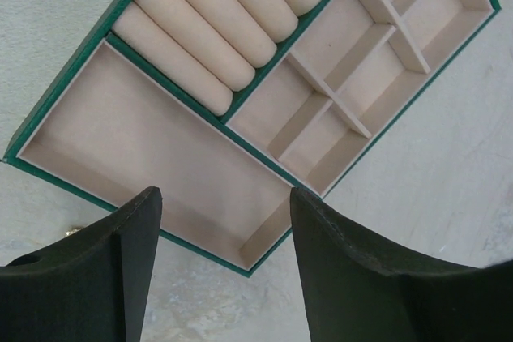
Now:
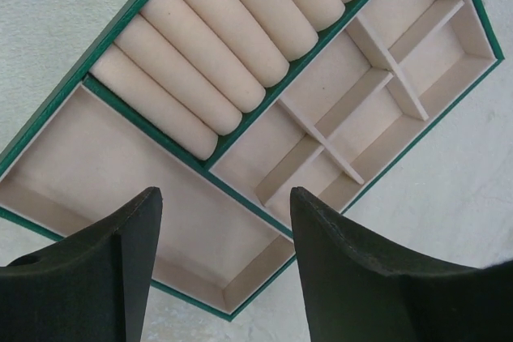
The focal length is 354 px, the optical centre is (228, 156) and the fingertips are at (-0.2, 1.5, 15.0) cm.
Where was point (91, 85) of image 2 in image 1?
[113, 41]
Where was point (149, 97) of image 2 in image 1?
[167, 53]
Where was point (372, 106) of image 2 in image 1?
[376, 60]
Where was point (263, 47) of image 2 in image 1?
[273, 2]
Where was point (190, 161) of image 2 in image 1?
[208, 116]
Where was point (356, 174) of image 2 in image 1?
[364, 128]
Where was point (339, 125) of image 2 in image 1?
[346, 79]
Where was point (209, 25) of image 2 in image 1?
out of view
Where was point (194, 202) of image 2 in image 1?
[210, 160]
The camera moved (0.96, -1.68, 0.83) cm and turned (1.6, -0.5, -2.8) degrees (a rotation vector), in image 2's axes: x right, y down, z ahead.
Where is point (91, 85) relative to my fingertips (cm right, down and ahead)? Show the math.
Match in image 1: (113, 41)
Lens distortion: small
Corrected for the turn = (113, 41) rotated by (-1.6, 0.5, 2.8) degrees = (123, 47)
Shift in y = 47 - 85 = -38 px
Pixels from centre = 47 - 156 = -109 px
Depth = (focal length * move down - pixels from centre * move ahead) / shift = (354 * (-1.68) - (-109) * 0.83) / (-38) = (-594.72 - (-90.47)) / (-38) = -504.25 / (-38) = 13.3 cm
Right of the camera = (x - centre x) * depth / focal length = (91 - 228) * 13.3 / 354 = -5.1 cm
Down from the camera = (y - centre y) * depth / focal length = (85 - 156) * 13.3 / 354 = -2.7 cm
From the fingertips = (right, down, depth) - fingertips = (-5.1, -2.7, 13.3) - (-0.2, 1.5, 15.0) = (-4.9, -4.2, -1.7) cm
Is that point where the fingertips would close? no
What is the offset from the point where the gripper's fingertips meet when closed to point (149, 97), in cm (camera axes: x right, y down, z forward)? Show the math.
Match in image 1: (167, 53)
Lens distortion: small
Corrected for the turn = (167, 53) rotated by (-1.6, 0.5, 2.8) degrees = (175, 61)
Shift in y = 61 - 97 = -36 px
Pixels from centre = 61 - 156 = -95 px
Depth = (focal length * move down - pixels from centre * move ahead) / shift = (354 * (-1.68) - (-95) * 0.83) / (-36) = (-594.72 - (-78.85)) / (-36) = -515.87 / (-36) = 14.3 cm
Right of the camera = (x - centre x) * depth / focal length = (149 - 228) * 14.3 / 354 = -3.2 cm
Down from the camera = (y - centre y) * depth / focal length = (97 - 156) * 14.3 / 354 = -2.4 cm
From the fingertips = (right, down, depth) - fingertips = (-3.2, -2.4, 14.3) - (-0.2, 1.5, 15.0) = (-3.0, -3.9, -0.7) cm
Is that point where the fingertips would close? no
